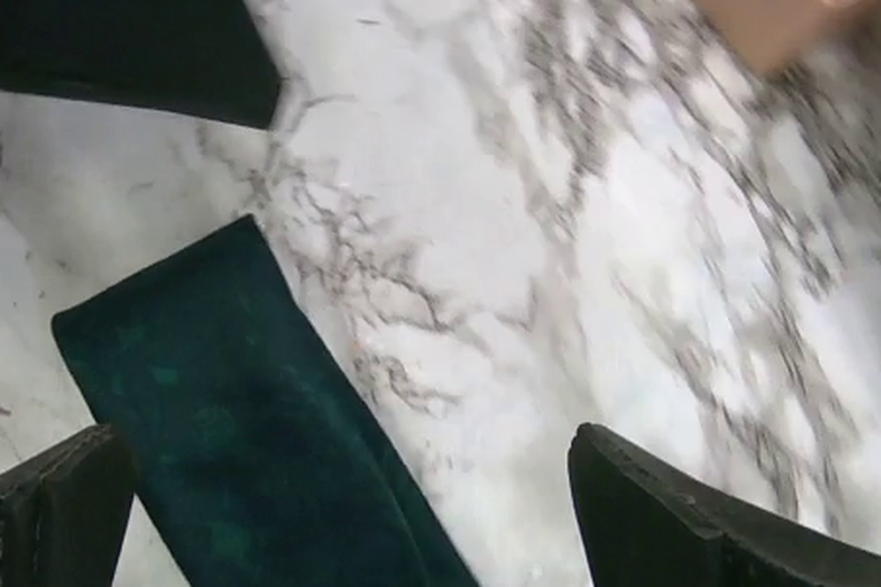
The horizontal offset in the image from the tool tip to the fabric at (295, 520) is 14 mm to the left.
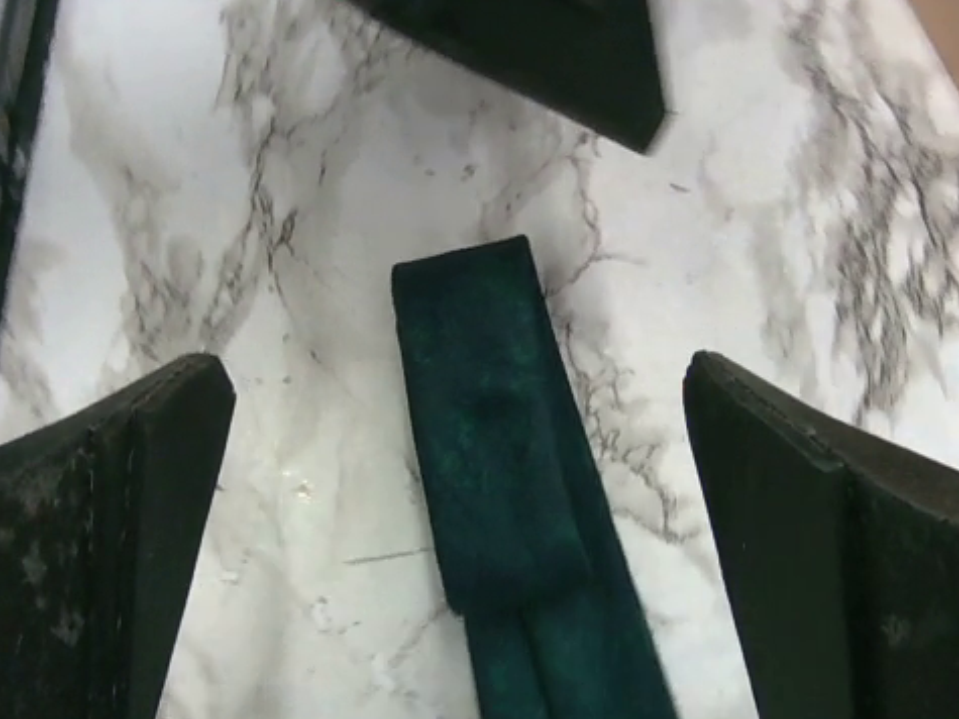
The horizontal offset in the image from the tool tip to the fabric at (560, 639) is 28 mm to the right.
